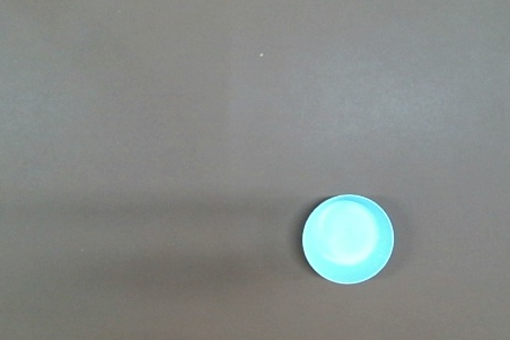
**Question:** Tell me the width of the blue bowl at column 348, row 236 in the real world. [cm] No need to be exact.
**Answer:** About 12 cm across.

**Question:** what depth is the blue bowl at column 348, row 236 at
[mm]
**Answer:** About 610 mm from the camera.

